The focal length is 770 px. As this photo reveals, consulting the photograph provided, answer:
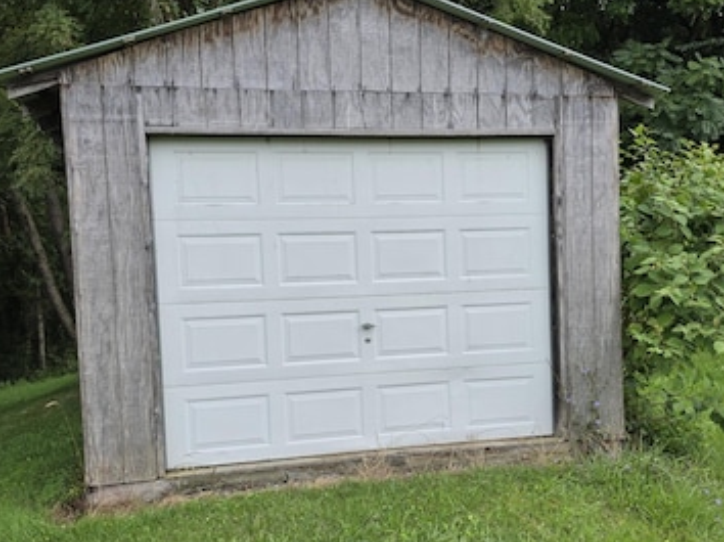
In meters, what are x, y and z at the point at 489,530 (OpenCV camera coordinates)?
(0.66, 1.34, 3.90)

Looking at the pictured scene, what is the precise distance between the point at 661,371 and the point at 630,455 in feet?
2.05

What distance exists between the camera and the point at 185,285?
15.8 ft

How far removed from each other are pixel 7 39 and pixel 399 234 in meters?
7.99

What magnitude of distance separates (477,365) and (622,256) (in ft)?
4.22

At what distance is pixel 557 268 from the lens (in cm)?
519

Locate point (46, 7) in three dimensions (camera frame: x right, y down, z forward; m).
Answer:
(-3.94, -3.28, 9.93)

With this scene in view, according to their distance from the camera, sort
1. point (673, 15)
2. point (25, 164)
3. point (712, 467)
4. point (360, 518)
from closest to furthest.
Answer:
point (360, 518), point (712, 467), point (25, 164), point (673, 15)

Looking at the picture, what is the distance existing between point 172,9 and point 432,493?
8.07 m

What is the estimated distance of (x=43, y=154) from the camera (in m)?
9.88

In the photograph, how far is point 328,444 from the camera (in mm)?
4994

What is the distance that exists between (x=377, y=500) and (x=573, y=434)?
157 cm

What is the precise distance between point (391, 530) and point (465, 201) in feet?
7.36

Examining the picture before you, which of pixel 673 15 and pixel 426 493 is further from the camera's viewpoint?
pixel 673 15

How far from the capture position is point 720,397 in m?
5.01

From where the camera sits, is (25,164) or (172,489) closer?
(172,489)

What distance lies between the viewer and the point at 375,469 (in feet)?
16.4

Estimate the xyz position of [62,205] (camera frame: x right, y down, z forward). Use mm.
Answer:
(-6426, -1386, 16902)

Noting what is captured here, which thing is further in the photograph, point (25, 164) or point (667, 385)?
point (25, 164)

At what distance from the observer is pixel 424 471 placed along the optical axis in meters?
5.00

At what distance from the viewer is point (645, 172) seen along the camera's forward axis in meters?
5.57

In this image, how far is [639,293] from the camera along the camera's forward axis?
500cm

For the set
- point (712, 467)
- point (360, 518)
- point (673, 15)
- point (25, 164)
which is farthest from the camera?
point (673, 15)
